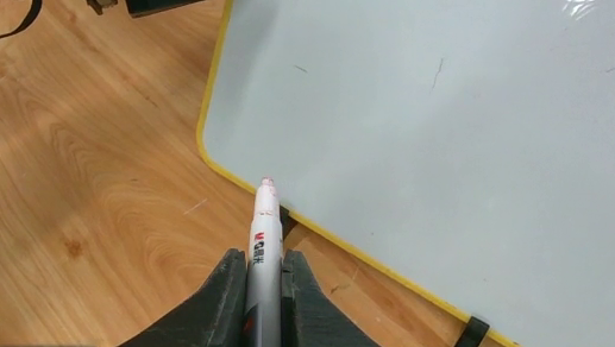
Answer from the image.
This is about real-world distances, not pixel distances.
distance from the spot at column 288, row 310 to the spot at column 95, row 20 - 53 cm
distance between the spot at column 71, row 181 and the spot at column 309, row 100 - 23 cm
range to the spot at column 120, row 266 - 40 cm
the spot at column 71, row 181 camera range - 44 cm
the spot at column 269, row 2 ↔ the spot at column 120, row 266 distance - 23 cm
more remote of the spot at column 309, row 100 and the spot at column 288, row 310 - The spot at column 309, row 100
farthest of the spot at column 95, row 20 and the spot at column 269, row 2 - The spot at column 95, row 20
